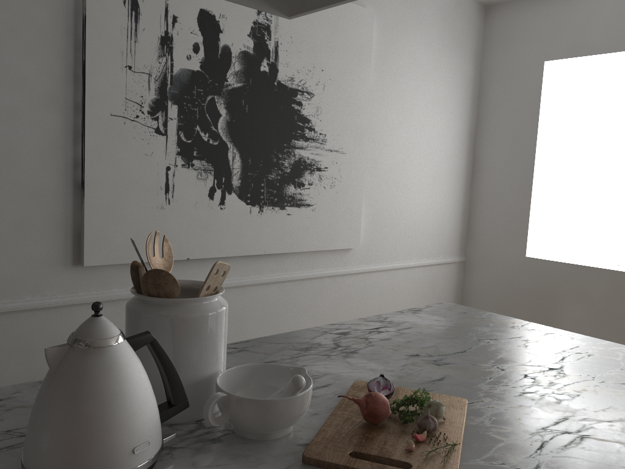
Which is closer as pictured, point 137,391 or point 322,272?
point 137,391

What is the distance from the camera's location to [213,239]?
247 centimetres

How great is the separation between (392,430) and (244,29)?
2051mm

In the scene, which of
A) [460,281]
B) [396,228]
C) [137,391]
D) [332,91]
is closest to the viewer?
[137,391]

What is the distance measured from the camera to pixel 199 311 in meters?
0.88

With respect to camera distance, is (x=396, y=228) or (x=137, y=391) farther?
(x=396, y=228)

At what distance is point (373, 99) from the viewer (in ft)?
10.2

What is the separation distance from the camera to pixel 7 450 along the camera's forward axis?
0.78 metres

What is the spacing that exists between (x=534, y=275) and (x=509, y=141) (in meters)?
0.90

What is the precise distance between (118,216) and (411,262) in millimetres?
1967

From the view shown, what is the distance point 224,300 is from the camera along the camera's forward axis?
958mm

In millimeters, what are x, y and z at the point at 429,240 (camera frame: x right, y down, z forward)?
(787, 43, 3626)

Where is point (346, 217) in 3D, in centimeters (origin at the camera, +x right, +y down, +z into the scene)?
(19, -9, 302)

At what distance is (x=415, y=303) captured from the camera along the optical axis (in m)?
3.60

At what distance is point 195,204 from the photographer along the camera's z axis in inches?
94.0

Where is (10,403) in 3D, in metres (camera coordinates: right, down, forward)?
(-0.52, 0.29, 0.93)

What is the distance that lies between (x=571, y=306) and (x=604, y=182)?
0.88 metres

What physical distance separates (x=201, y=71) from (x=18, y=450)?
1.86 meters

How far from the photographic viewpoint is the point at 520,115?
11.8 feet

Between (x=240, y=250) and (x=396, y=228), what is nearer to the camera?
(x=240, y=250)

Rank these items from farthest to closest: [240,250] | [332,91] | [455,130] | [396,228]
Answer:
[455,130] → [396,228] → [332,91] → [240,250]

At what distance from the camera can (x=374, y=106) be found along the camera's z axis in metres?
3.12

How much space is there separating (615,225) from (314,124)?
2171mm
